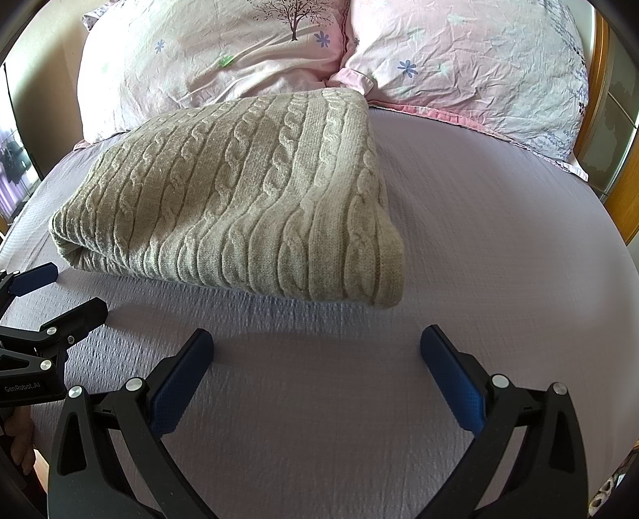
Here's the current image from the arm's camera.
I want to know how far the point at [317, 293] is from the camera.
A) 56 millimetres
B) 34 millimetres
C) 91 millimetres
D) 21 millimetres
C
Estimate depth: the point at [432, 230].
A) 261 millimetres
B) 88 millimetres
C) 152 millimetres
C
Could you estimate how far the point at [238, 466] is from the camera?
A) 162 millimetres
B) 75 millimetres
B
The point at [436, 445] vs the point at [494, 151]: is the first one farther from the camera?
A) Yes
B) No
B
